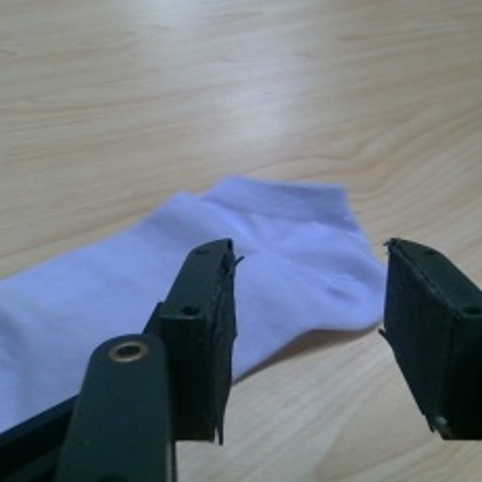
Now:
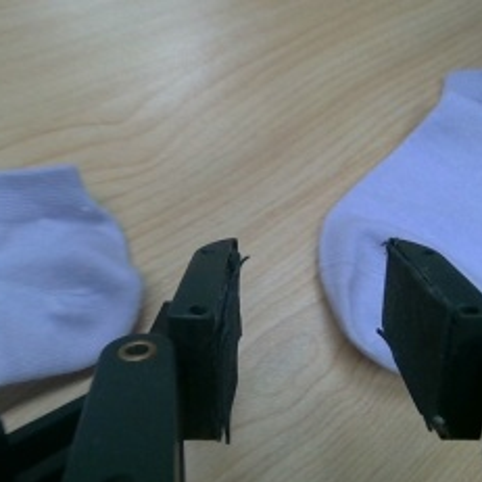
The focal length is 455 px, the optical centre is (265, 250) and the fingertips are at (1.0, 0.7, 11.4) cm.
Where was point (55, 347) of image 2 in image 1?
[336, 312]
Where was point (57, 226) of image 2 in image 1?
[323, 228]
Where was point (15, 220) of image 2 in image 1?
[298, 219]
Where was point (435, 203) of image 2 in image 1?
out of view
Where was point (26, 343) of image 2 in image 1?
[318, 306]
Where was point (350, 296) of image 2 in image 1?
out of view
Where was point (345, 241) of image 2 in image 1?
out of view
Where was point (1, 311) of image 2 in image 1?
[297, 282]
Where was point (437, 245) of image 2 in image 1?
out of view
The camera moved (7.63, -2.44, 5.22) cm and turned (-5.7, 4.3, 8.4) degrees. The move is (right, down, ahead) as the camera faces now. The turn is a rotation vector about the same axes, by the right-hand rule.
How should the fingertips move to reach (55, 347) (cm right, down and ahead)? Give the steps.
In image 1: (336, 312)
Lens distortion: small
Corrected for the turn = (336, 312) rotated by (5.7, -4.3, -8.4) degrees = (306, 258)
Parallax in x = 306 - 55 = 251 px
Pixels from centre = 306 - 265 = 41 px
Depth = (focal length · move right - pixels from centre · move ahead) / parallax = (455 · 7.63 - 41 · 5.22) / 251 = (3471.65 - 214.02) / 251 = 3257.63 / 251 = 13.0 cm
Right of the camera = (x - centre x) · depth / focal length = (55 - 265) · 13.0 / 455 = -6.0 cm
Down from the camera = (y - centre y) · depth / focal length = (347 - 250) · 13.0 / 455 = 2.8 cm
From the fingertips = (right, down, depth) - fingertips = (-6.0, 2.8, 13.0) - (1.0, 0.7, 11.4) = (-7.0, 2.1, 1.6) cm
Between the fingers? no
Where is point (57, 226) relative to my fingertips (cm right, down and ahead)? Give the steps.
In image 1: (323, 228)
Lens distortion: small
Corrected for the turn = (323, 228) rotated by (5.7, -4.3, -8.4) degrees = (282, 177)
Parallax in x = 282 - 57 = 225 px
Pixels from centre = 282 - 265 = 17 px
Depth = (focal length · move right - pixels from centre · move ahead) / parallax = (455 · 7.63 - 17 · 5.22) / 225 = (3471.65 - 88.74) / 225 = 3382.91 / 225 = 15.0 cm
Right of the camera = (x - centre x) · depth / focal length = (57 - 265) · 15.0 / 455 = -6.9 cm
Down from the camera = (y - centre y) · depth / focal length = (226 - 250) · 15.0 / 455 = -0.8 cm
From the fingertips = (right, down, depth) - fingertips = (-6.9, -0.8, 15.0) - (1.0, 0.7, 11.4) = (-7.9, -1.5, 3.6) cm
Between the fingers? no
